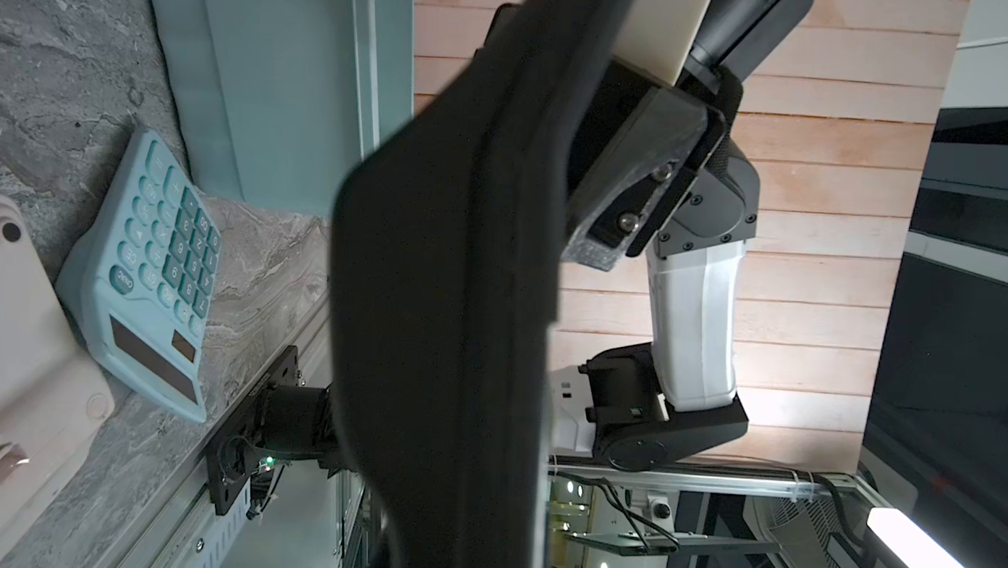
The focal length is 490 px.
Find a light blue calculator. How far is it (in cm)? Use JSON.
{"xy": [137, 274], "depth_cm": 27.0}
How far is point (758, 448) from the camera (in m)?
0.87
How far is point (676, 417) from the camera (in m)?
0.43
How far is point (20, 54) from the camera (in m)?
0.22
